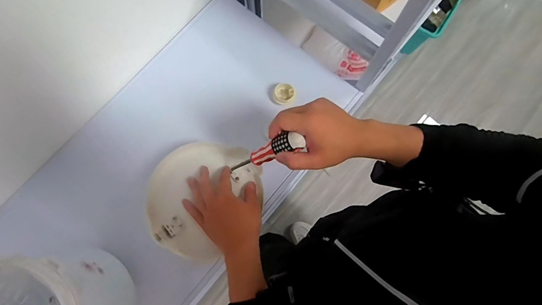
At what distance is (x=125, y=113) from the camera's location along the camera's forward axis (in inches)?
28.82

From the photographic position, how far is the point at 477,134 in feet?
1.292

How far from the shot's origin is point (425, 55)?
1775 mm

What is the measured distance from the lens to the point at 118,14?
25.53 inches

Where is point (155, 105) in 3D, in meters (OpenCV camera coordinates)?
(-0.292, -0.120, 0.742)

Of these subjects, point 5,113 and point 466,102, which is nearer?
point 5,113

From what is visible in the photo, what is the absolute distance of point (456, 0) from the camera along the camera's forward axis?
134.1 centimetres

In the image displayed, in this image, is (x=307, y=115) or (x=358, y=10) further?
(x=358, y=10)

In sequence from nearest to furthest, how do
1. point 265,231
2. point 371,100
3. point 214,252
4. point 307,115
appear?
point 307,115 → point 214,252 → point 265,231 → point 371,100

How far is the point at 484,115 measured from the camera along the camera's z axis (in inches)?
71.18

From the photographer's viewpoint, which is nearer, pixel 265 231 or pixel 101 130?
pixel 101 130

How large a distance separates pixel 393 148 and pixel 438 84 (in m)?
1.732

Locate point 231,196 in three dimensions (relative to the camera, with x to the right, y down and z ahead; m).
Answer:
(-0.065, 0.072, 0.480)

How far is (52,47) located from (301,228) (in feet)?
3.925

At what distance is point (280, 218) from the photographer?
1465 mm

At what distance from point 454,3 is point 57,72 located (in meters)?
1.566

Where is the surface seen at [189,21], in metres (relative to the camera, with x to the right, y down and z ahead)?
(-0.202, -0.325, 0.728)

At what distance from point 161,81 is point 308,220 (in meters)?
0.997

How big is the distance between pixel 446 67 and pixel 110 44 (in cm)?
183.4

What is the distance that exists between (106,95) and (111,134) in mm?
97

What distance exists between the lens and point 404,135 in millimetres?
408

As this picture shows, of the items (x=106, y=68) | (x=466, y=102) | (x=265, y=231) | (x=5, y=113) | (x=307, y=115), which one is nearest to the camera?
(x=307, y=115)

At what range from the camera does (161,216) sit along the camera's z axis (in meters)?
0.521
